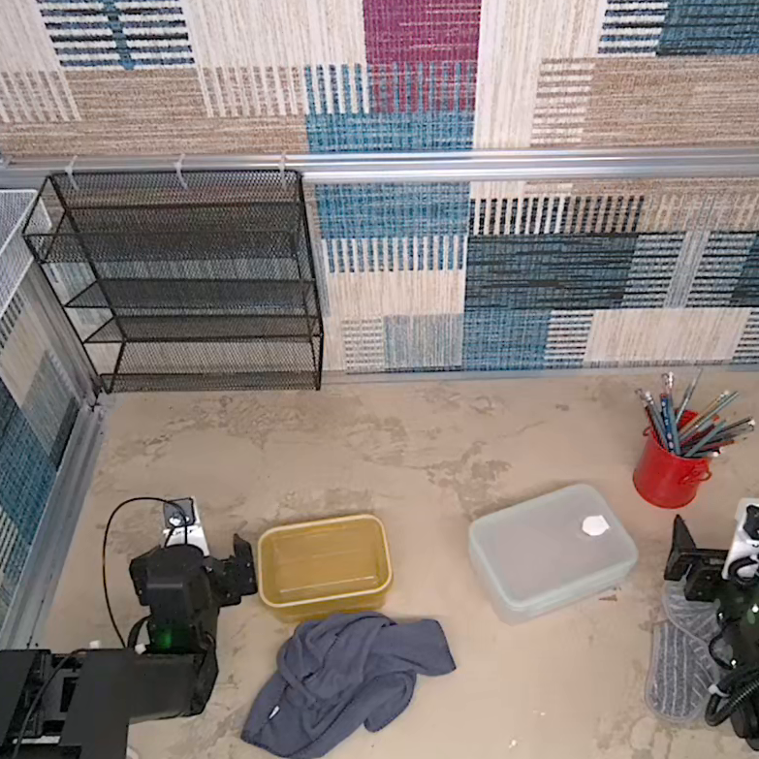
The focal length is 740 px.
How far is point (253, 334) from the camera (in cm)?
121.4
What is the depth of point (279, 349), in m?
1.218
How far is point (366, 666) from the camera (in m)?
0.862
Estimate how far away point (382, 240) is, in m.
1.079
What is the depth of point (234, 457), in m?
1.137
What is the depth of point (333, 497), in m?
1.083
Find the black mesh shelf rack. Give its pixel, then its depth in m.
(159, 279), 1.113 m
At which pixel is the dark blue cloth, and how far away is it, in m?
(330, 677), 0.861 m
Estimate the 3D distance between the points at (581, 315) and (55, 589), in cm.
88.3
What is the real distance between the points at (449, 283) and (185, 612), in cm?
64.7
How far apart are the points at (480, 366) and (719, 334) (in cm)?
39.9
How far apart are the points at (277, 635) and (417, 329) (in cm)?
53.9
